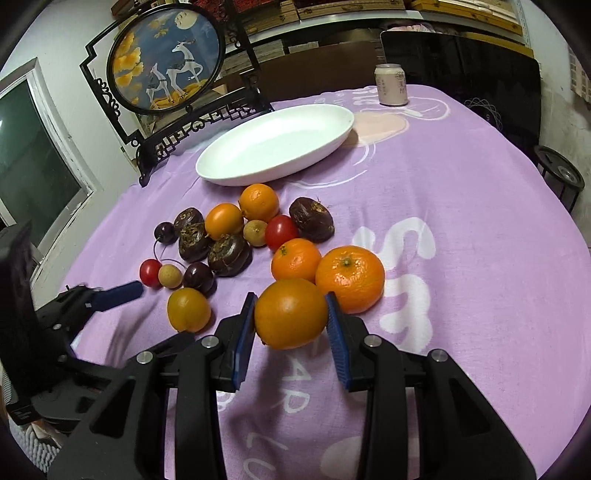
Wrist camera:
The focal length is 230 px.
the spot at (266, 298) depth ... 10 cm
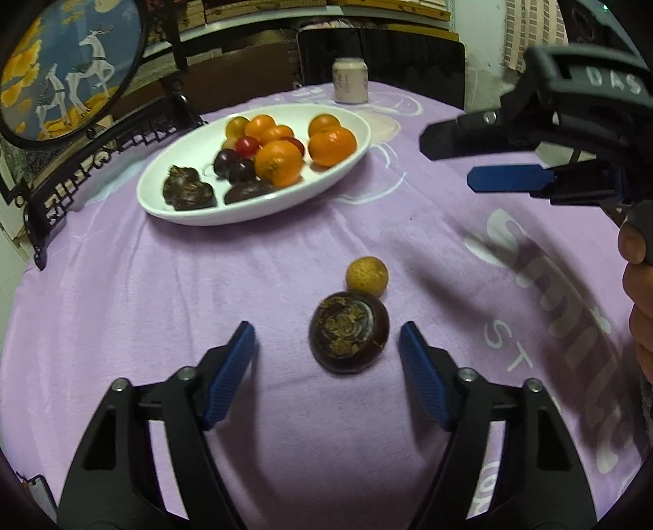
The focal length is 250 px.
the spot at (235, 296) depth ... 15 cm
